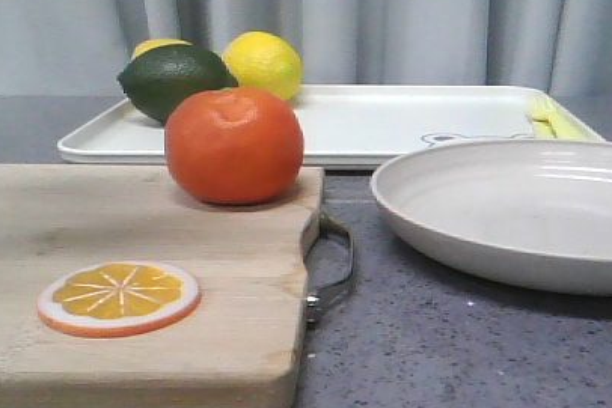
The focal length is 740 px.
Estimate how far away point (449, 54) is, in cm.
74.0
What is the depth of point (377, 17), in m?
0.805
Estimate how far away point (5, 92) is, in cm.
76.4
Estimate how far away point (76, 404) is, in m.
0.234
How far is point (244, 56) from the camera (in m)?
0.651
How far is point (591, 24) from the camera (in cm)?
74.1
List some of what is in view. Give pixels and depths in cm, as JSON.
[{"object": "grey curtain", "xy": [573, 12], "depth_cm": 73.4}]
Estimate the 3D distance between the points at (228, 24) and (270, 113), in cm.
43.2
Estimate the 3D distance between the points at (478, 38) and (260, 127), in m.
0.458
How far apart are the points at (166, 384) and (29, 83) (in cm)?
64.2
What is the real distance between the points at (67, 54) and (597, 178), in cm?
54.8
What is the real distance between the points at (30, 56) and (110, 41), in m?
0.082
